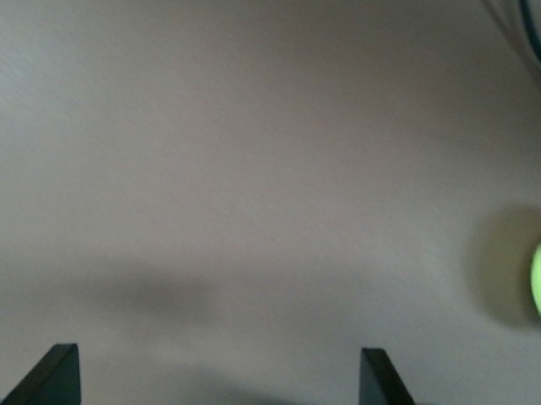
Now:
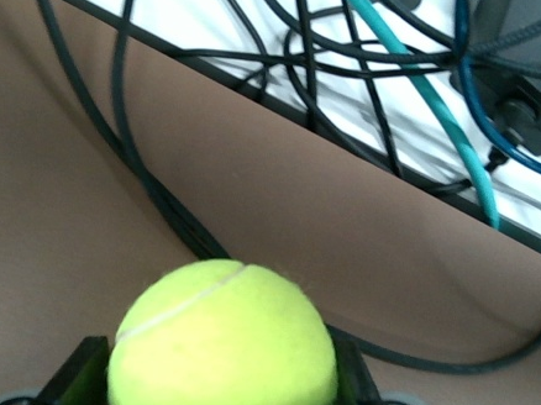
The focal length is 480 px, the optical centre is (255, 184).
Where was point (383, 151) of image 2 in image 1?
out of view
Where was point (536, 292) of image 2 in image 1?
out of view
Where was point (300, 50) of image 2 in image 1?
out of view
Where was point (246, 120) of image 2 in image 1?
out of view
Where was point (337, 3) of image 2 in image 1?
out of view
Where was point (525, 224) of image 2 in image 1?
out of view
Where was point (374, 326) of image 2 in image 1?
out of view
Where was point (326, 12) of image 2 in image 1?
out of view
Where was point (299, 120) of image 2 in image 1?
out of view
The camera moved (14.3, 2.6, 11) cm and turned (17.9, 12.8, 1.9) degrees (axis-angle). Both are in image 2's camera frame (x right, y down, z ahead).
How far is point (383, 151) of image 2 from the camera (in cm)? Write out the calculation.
Match in image 1: out of view, so can't triangulate
Depth ~ 25.8 cm
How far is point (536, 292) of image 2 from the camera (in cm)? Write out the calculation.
Match in image 1: out of view, so can't triangulate
Depth ~ 25.5 cm
